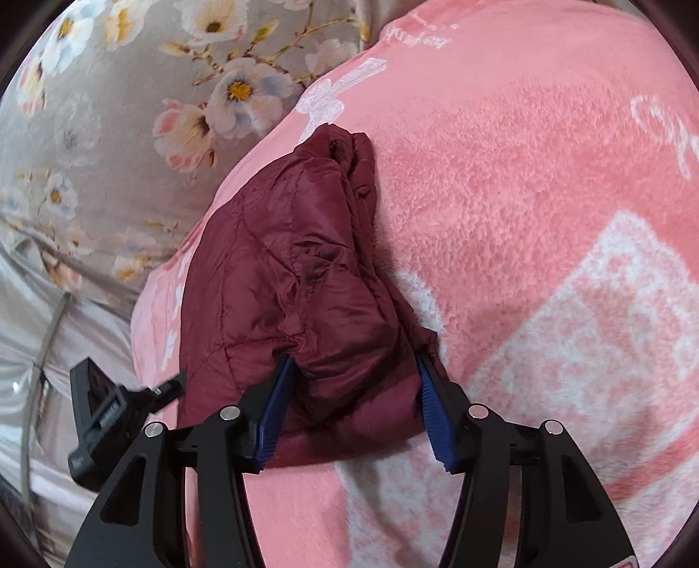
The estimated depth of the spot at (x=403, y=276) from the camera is 146 mm.
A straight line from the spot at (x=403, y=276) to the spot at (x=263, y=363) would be 86 mm long.
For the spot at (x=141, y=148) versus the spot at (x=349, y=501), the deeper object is the spot at (x=141, y=148).
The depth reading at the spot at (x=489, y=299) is 106 mm.
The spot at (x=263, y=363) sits 119 mm from the camera.
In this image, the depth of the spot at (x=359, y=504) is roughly 104 mm.
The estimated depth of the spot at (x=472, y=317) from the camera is 109 mm.
